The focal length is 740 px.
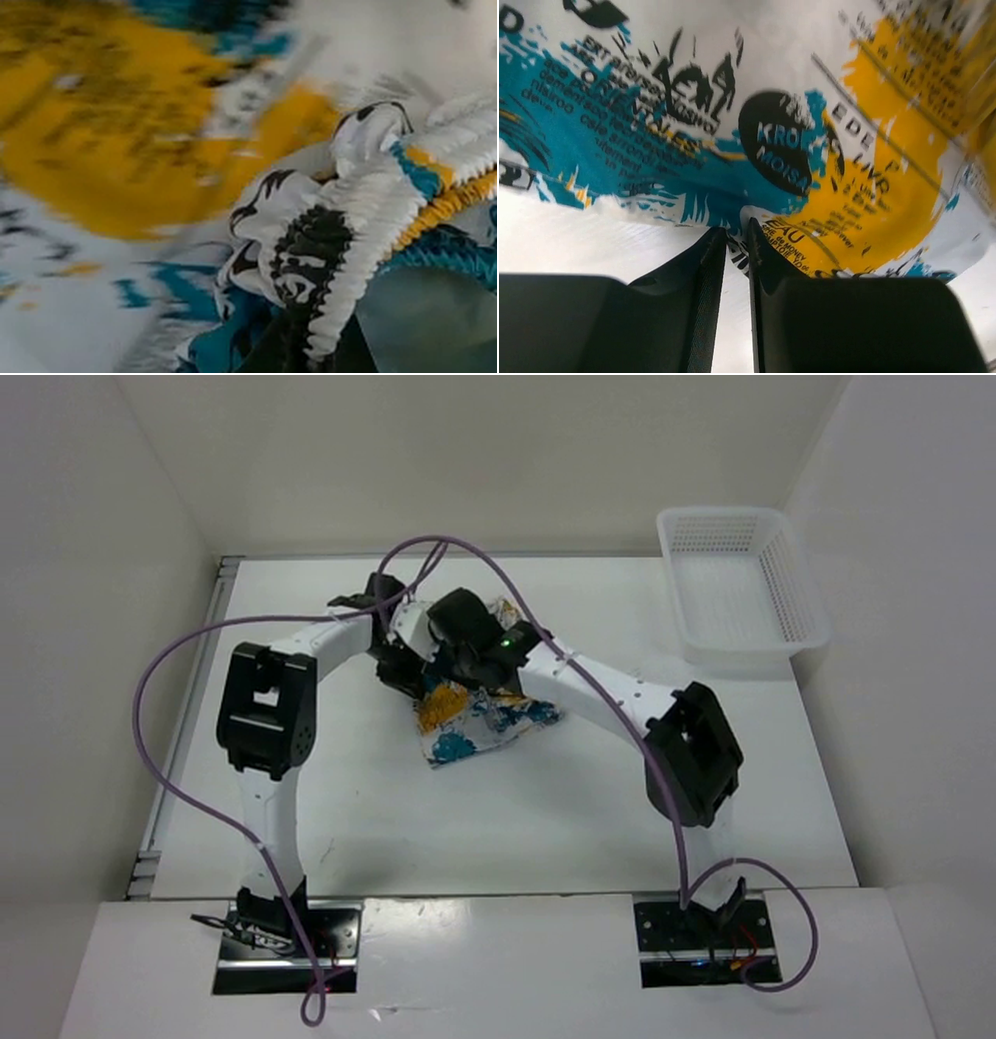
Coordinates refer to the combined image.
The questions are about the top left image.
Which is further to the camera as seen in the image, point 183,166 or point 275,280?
point 183,166

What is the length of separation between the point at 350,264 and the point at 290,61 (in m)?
0.17

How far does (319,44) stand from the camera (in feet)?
0.91

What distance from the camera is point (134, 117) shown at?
10.33 inches

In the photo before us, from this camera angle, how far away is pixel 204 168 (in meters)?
0.27

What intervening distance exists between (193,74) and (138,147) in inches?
1.26

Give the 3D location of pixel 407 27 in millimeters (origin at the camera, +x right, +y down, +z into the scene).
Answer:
(63, -63, 289)

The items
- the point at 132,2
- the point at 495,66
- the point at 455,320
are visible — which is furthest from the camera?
the point at 495,66

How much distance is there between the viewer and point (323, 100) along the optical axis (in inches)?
11.07

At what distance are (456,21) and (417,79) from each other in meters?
0.03

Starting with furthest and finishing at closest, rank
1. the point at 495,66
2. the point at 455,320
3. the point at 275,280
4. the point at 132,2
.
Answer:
the point at 495,66 > the point at 132,2 > the point at 455,320 > the point at 275,280

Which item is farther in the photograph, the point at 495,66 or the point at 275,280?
the point at 495,66

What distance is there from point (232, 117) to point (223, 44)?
0.03 m

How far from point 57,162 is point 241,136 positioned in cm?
6.4

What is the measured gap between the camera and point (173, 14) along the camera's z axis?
0.855 ft

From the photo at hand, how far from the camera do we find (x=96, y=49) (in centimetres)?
25.6

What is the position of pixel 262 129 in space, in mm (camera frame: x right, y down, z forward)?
(6, -21, 276)

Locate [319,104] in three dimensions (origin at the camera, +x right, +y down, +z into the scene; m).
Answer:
(0.027, -0.031, 0.281)

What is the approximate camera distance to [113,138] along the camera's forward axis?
0.857ft

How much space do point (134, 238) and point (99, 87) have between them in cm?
5.3

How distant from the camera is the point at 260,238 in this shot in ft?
0.46

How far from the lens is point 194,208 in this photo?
272 millimetres
